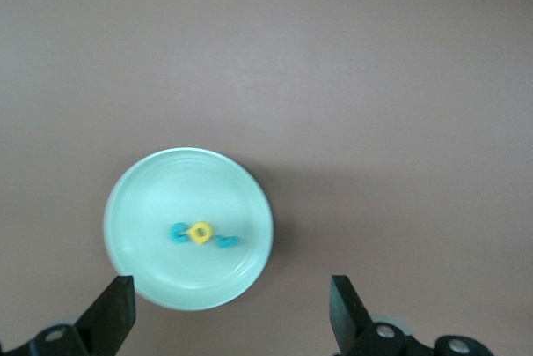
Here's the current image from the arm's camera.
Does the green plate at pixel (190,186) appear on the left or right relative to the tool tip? left
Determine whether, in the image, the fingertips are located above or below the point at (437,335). above
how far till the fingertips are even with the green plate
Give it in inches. 10 inches
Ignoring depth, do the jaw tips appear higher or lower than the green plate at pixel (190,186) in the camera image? lower
